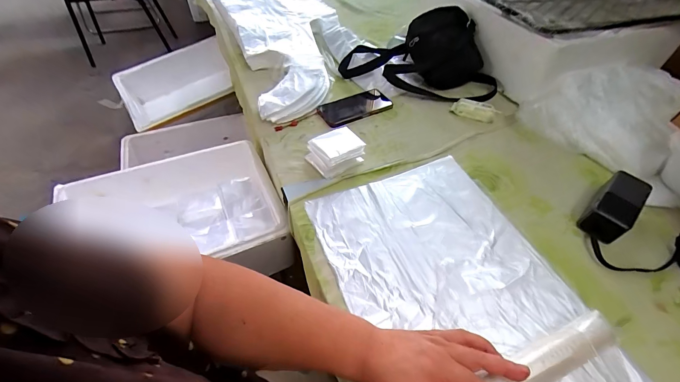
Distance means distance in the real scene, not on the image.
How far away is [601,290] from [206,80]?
65.74 inches

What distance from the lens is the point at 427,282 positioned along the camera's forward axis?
0.440m

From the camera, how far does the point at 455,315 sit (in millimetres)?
412

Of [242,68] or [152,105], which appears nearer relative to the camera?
[242,68]

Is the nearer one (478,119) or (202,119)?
(478,119)

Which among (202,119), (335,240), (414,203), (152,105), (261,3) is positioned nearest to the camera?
(335,240)

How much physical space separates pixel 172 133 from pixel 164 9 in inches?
61.22

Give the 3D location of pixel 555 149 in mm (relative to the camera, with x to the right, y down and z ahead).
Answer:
(431, -83, 620)

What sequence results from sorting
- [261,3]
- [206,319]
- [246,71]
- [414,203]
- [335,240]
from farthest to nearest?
[261,3], [246,71], [414,203], [335,240], [206,319]

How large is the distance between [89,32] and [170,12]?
1.715 feet

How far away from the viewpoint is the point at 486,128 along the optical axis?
0.669 meters

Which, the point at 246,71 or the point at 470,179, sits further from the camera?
the point at 246,71

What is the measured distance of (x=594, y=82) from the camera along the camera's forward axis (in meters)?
0.653

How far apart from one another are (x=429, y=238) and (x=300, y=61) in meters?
0.506

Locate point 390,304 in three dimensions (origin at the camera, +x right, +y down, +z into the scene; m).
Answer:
(0.070, 0.155, 0.424)

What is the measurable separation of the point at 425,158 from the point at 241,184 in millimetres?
413

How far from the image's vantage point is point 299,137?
0.672 meters

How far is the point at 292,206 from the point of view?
0.538 meters

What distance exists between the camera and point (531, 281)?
17.19 inches

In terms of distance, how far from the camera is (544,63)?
61.8 centimetres

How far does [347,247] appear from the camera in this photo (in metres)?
0.479

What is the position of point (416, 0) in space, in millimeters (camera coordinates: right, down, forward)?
(244, -607, 989)

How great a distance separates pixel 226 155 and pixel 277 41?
1.188ft
